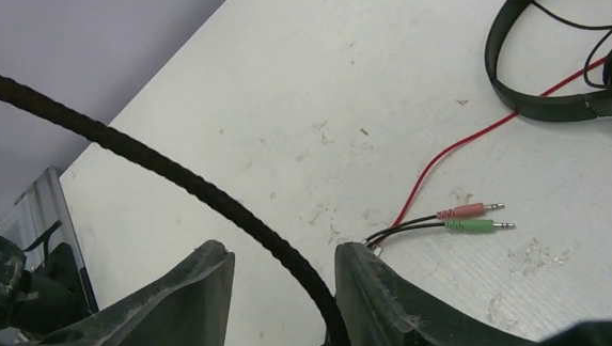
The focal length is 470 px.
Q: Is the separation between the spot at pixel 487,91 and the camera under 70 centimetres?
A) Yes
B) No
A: A
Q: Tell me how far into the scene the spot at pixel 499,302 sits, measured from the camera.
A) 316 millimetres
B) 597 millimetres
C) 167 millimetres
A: A
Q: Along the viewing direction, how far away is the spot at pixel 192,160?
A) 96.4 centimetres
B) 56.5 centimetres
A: B
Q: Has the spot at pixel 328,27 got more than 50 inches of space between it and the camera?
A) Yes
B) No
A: B
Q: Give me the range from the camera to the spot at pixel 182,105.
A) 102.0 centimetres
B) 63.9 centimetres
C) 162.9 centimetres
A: B
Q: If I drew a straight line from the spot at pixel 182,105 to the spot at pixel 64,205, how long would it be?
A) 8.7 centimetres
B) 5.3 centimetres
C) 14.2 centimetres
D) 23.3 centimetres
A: D
